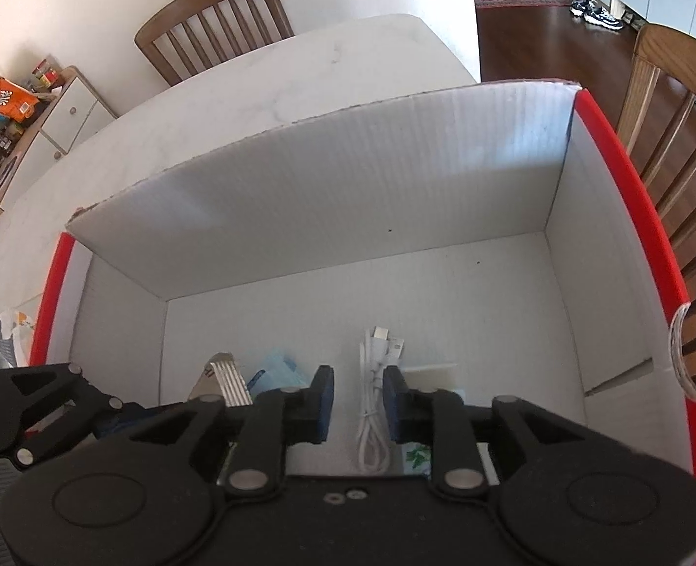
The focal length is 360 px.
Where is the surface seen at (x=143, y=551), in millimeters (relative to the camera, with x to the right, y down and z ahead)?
(-29, 37, 35)

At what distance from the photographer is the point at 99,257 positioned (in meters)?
0.192

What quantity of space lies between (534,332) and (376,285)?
0.094 meters

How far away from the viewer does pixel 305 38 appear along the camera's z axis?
382 mm

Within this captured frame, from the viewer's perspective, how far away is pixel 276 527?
1.80 inches

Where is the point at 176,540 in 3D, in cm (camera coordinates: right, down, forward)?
(-2.5, 3.7, 3.9)

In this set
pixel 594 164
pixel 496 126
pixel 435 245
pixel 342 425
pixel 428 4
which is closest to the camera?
pixel 594 164

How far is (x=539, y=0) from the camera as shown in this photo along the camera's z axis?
1525 millimetres

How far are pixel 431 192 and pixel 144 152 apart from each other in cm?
37.1

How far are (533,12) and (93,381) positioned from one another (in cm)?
242.8

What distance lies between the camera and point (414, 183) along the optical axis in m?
0.163

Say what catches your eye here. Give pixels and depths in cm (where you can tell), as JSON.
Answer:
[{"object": "coiled white cable", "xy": [376, 395]}, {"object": "white marble table", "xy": [287, 82], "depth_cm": 34.2}]

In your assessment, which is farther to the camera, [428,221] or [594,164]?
[428,221]

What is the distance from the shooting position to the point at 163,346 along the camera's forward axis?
0.238 metres

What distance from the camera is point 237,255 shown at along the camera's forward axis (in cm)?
20.9

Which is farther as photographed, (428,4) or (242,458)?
(428,4)

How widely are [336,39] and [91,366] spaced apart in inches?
15.93

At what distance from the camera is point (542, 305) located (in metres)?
0.179
